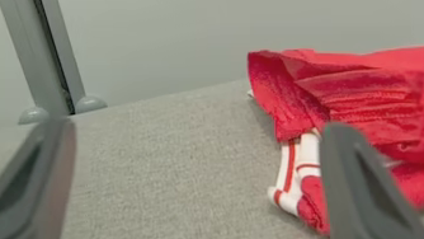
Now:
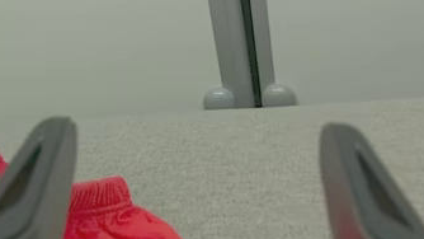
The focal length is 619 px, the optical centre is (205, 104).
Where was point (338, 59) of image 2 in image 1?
[141, 65]
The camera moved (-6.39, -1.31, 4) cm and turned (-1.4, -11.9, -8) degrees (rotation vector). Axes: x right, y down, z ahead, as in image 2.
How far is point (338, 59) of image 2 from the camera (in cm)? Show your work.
Same point in image 1: (141, 65)
Lens distortion: small
Corrected for the turn = (141, 65) rotated by (1.4, 11.9, 8) degrees = (277, 50)
Disparity in x = 277 - 338 = -61 px
Pixels from centre = 277 - 205 = 72 px
Depth = (focal length * move right - pixels from centre * move ahead) / disparity = (619 * (-6.39) - 72 * 4) / (-61) = (-3955.41 - 288) / (-61) = -4243.41 / (-61) = 69.6 cm
